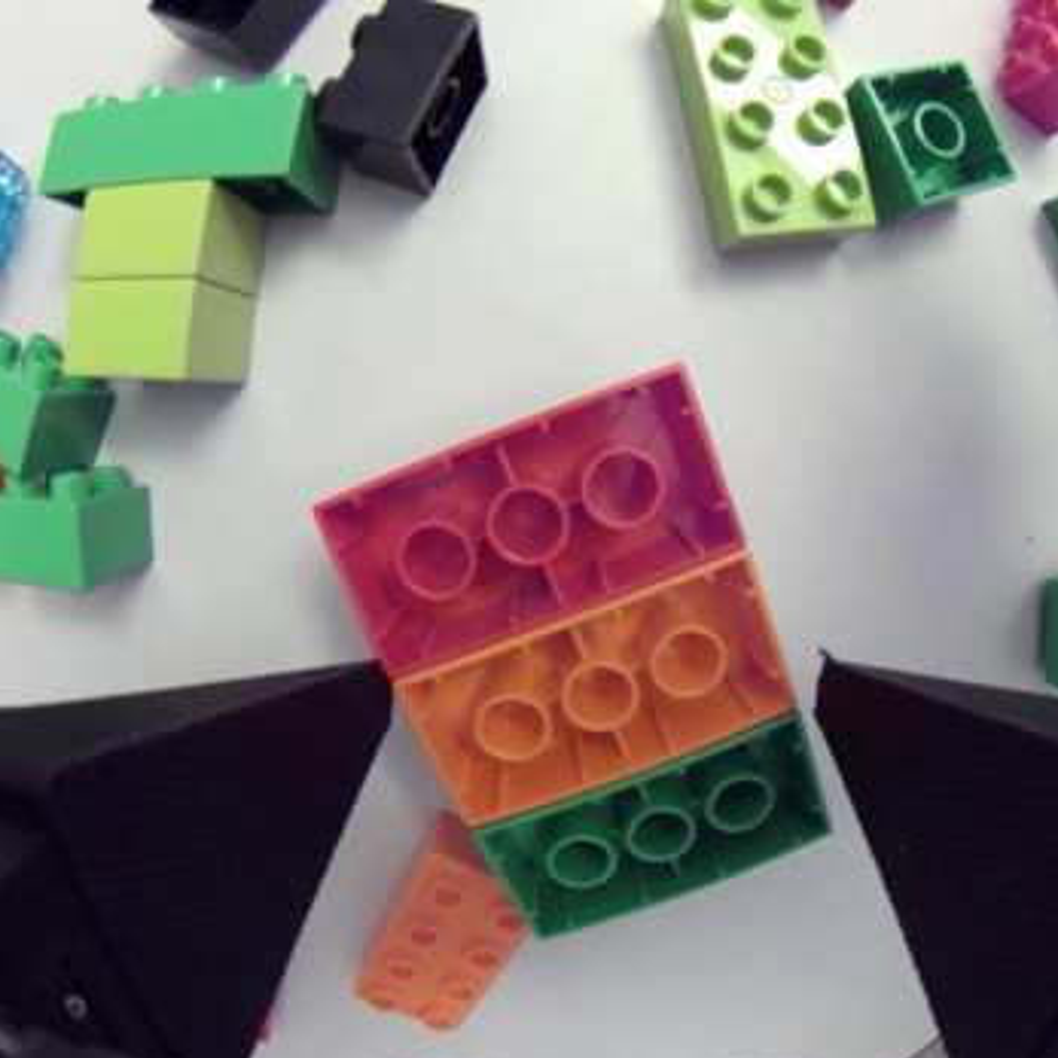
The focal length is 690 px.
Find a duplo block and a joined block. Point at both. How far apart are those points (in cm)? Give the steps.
Duplo block: pixel (675, 827), depth: about 12.2 cm
Joined block: pixel (565, 507), depth: about 10.8 cm
Offset across the image: about 6.5 cm
Depth offset = 12.2 - 10.8 = 1.4 cm
Distance = sqrt(offset across the image^2 + depth offset^2) = sqrt(6.5^2 + 1.4^2) = 6.6 cm
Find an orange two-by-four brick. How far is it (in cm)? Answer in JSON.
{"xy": [452, 931], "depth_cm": 14.2}
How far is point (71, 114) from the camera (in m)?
0.097
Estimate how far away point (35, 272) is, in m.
0.129
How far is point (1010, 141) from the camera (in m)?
0.145
